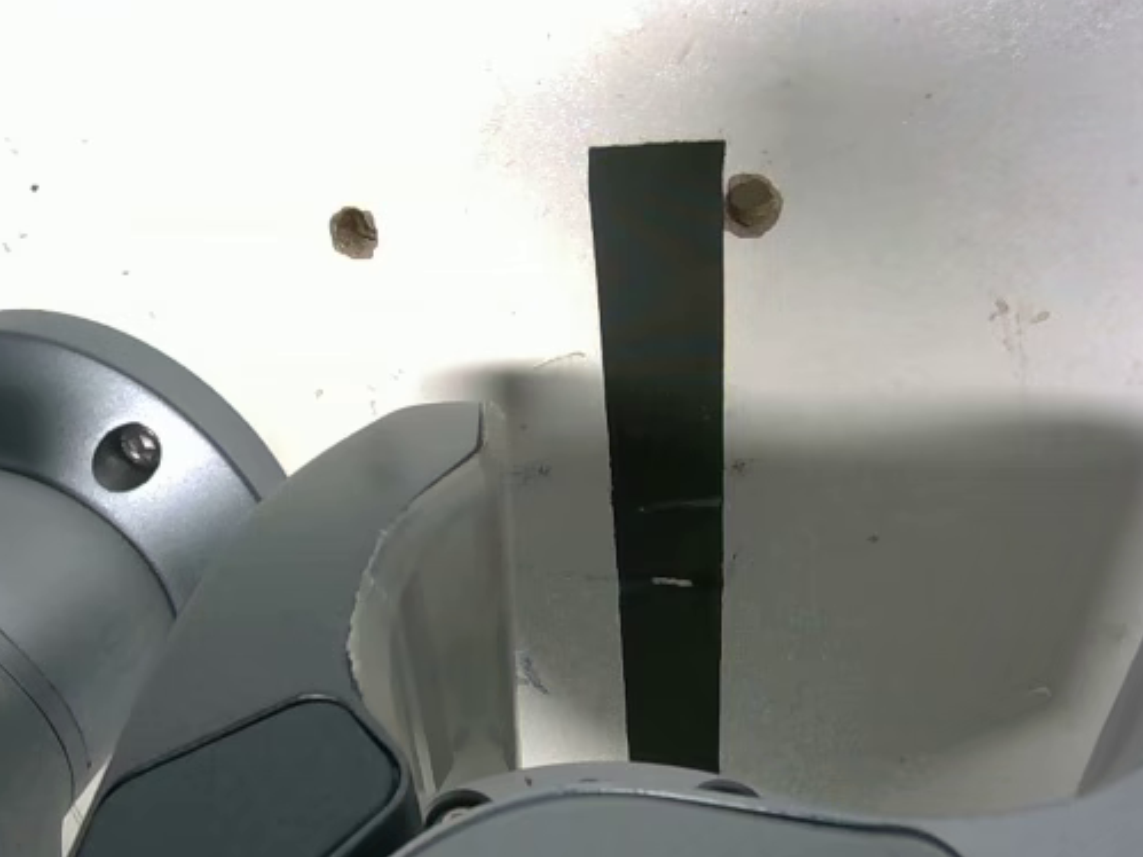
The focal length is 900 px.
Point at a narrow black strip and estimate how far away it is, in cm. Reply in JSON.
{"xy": [658, 191], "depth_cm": 13.5}
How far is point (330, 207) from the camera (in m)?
0.149
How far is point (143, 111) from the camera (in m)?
0.147
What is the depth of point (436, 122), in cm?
13.7
